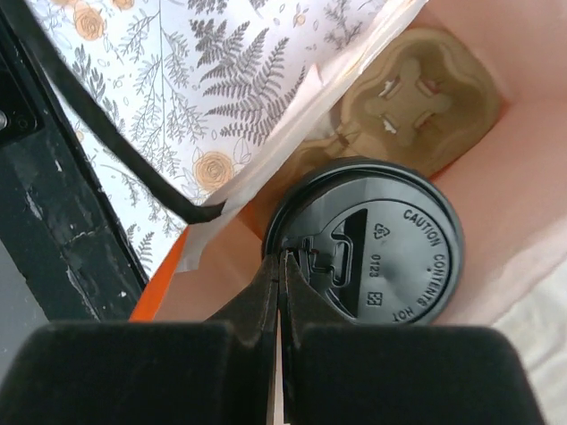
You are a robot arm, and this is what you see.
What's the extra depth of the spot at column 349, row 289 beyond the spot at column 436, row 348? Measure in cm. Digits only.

12.5

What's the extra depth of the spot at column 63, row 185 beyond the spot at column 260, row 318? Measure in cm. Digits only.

27.9

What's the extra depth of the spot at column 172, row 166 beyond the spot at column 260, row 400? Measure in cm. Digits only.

28.4

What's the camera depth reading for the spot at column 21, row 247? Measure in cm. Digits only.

37.4

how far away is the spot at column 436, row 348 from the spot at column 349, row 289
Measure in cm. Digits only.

12.7

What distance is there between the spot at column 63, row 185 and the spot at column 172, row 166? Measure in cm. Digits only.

11.9

